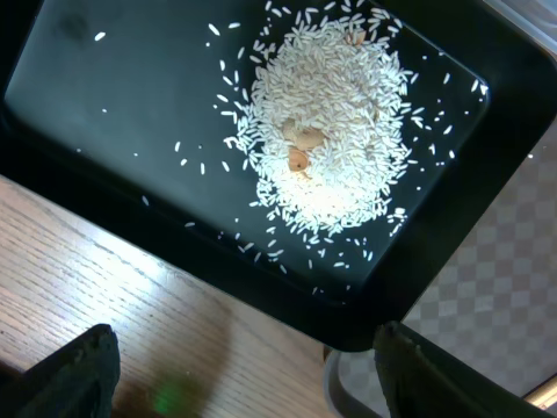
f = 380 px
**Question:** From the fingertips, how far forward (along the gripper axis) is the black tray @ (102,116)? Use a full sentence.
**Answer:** In the pointing direction, the distance still to close between the jaws and the black tray @ (102,116) is 148 mm.

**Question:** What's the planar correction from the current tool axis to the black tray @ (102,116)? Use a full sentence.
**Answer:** To line the gripper up with the black tray @ (102,116), it should move 82 mm left and 25 mm up.

